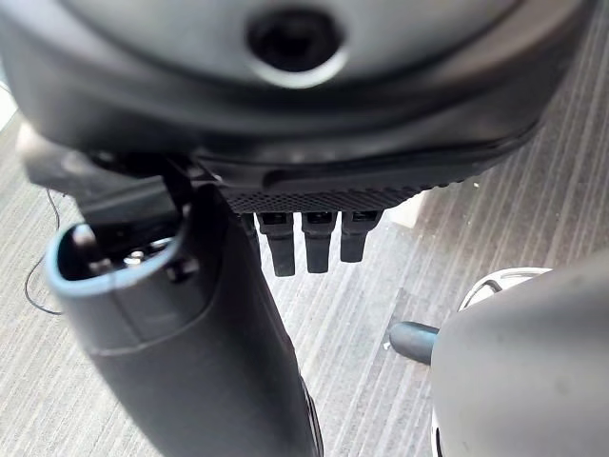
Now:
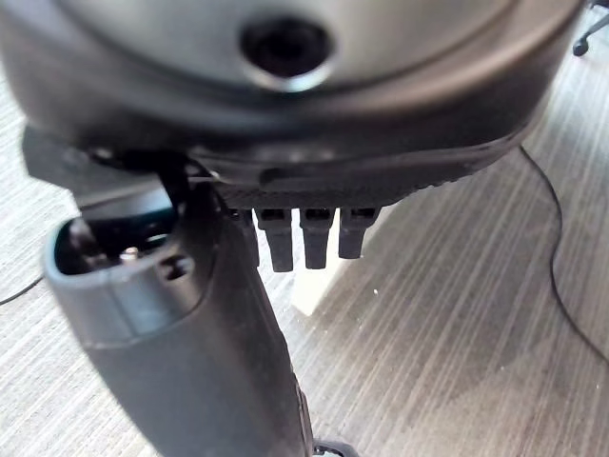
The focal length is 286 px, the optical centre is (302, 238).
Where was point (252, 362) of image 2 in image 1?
on the gripper
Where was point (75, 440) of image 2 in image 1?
hidden
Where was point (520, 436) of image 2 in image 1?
out of view
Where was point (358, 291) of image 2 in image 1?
[456, 195]
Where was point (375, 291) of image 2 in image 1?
[475, 189]
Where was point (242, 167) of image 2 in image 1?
on the gripper
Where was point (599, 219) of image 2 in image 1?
out of view
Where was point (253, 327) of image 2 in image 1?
on the gripper
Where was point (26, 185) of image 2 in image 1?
hidden
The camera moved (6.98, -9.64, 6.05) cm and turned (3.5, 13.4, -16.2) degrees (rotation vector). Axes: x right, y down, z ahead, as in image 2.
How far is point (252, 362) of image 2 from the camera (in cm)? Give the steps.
Same point in image 1: it moves with the camera, so can't triangulate
Estimated depth: about 6.7 cm
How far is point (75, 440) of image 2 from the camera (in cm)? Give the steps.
Same point in image 1: hidden, so can't triangulate
Estimated depth: about 54.3 cm
